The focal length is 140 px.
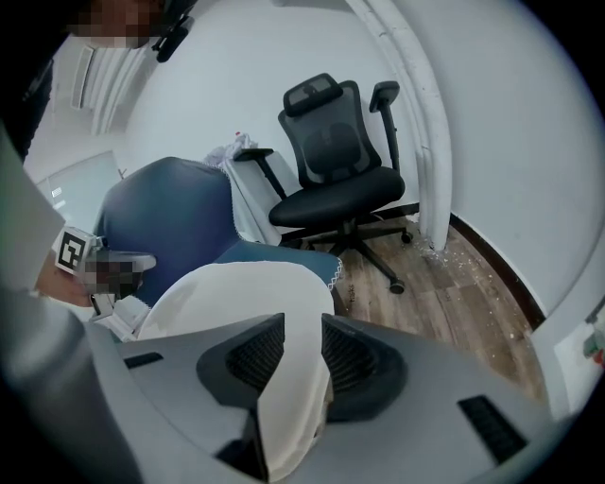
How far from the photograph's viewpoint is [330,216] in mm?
437

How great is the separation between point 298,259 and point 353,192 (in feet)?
0.965

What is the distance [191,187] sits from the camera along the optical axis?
0.353m

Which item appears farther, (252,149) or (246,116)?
(246,116)

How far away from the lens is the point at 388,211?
38.95 inches

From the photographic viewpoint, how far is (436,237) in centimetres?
56.3

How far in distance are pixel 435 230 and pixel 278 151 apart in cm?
107.5

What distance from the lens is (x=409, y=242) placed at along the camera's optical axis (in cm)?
72.1

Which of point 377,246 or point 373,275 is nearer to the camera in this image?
point 373,275

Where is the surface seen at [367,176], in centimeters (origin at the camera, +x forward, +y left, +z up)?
(53.5, -27.0, 28.3)

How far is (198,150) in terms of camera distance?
1.002 m

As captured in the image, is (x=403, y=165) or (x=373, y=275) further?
(x=403, y=165)

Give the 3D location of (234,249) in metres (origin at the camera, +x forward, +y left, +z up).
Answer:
(0.422, 0.209, -0.015)

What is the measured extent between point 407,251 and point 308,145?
2.711 ft

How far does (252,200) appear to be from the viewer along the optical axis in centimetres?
54.5

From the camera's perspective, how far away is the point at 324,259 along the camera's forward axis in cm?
23.4

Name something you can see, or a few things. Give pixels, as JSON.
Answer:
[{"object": "black office chair", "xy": [340, 180]}]

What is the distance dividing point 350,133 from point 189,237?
33.97 inches
